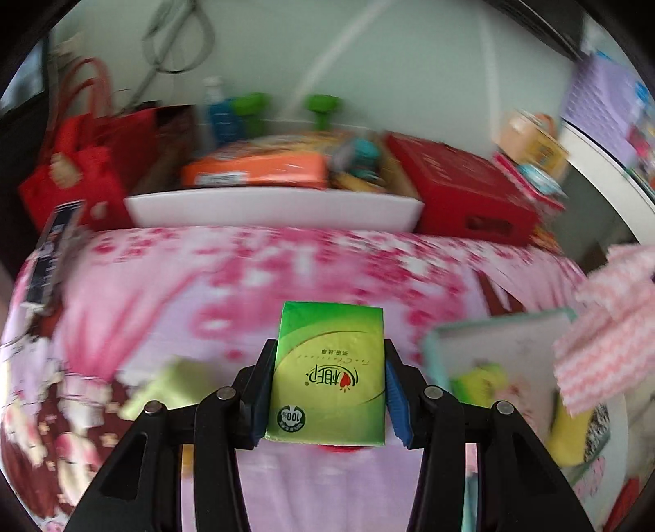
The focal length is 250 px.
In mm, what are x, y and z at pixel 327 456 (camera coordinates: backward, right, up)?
(-158, 1, -132)

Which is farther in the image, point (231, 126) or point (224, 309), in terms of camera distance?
point (231, 126)

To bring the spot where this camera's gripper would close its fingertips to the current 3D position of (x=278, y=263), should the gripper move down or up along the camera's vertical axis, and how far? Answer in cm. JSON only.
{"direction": "up", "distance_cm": 5.5}

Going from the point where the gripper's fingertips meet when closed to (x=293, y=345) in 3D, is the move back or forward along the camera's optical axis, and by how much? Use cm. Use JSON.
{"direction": "back", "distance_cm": 2.8}

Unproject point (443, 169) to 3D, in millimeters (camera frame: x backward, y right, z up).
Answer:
(-402, 220, 210)

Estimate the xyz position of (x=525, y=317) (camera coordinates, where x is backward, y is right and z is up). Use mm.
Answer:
(-236, 244, -43)

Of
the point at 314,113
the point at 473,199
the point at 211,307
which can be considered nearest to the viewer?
the point at 211,307

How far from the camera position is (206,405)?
67 mm

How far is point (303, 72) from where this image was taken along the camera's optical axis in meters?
0.39

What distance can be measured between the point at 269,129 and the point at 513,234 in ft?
1.93

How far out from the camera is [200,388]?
13.9cm

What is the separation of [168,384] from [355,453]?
14.3 centimetres

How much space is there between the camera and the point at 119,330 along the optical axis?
0.18 meters

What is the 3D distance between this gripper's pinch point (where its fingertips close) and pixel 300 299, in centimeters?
11.4

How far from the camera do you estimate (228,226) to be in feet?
1.01

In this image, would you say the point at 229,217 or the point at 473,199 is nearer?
the point at 229,217

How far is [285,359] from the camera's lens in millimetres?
99

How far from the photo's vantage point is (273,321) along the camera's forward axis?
8.75 inches

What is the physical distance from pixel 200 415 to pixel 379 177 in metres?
0.47

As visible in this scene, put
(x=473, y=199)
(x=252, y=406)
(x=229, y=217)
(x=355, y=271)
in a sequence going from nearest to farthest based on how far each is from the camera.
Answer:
(x=252, y=406), (x=355, y=271), (x=229, y=217), (x=473, y=199)

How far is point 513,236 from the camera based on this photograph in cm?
43.6

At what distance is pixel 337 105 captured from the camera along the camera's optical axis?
415 mm

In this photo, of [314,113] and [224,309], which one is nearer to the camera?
[224,309]

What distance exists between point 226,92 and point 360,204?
411mm

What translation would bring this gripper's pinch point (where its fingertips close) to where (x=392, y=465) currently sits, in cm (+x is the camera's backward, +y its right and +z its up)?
(-2.5, 5.2, -11.0)

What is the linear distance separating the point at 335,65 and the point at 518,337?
0.58 m

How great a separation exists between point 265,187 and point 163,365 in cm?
23.8
